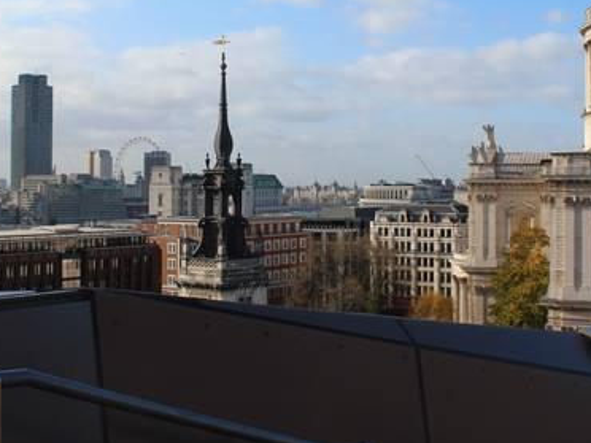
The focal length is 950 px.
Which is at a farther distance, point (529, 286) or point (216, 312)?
point (529, 286)

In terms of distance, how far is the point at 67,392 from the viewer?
3.87 meters

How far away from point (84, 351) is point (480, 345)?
3.46 metres

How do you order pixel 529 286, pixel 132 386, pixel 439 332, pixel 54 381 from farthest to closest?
pixel 529 286
pixel 439 332
pixel 132 386
pixel 54 381

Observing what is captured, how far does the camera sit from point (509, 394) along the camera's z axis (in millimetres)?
7754

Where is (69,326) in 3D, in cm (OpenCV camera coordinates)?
(-143, 66, 598)

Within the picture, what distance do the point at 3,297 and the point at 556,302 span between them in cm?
4579

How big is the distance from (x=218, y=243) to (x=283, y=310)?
4099 cm

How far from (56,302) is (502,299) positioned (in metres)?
51.9

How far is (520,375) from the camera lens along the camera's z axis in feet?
25.8

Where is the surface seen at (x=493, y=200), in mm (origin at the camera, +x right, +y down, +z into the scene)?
(12207, -1319, 59318)

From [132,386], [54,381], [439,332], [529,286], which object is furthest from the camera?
[529,286]

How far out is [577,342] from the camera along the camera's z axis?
8.91 metres

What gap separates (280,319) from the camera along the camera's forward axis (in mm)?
6860

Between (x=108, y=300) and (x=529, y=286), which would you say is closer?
(x=108, y=300)

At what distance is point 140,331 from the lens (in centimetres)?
622

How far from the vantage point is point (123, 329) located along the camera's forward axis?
6.17 m

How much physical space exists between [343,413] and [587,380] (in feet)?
8.30

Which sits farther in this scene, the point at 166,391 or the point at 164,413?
the point at 166,391

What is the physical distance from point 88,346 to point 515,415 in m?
3.58

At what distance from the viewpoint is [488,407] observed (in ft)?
25.0

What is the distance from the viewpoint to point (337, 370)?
701 centimetres

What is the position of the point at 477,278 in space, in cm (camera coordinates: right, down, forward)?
(1123, 349, 5969)
